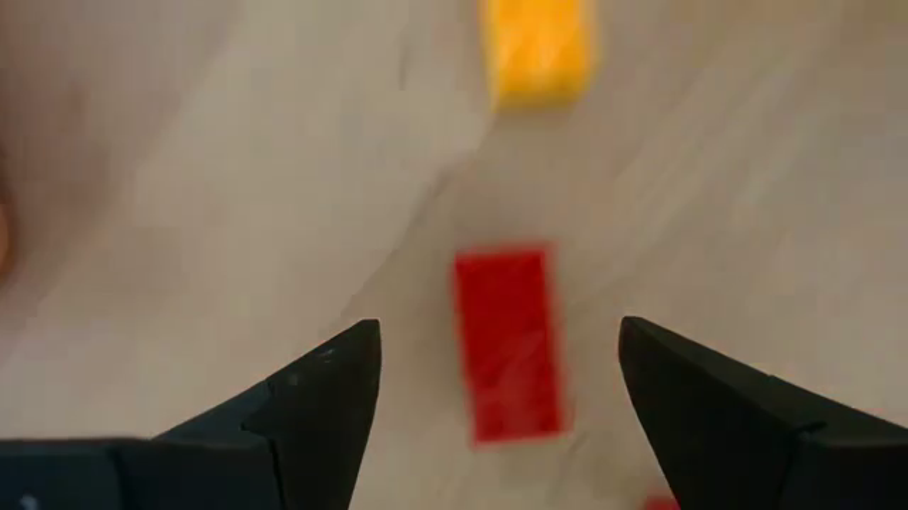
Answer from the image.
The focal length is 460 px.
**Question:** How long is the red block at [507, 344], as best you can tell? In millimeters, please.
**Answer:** 60 millimeters

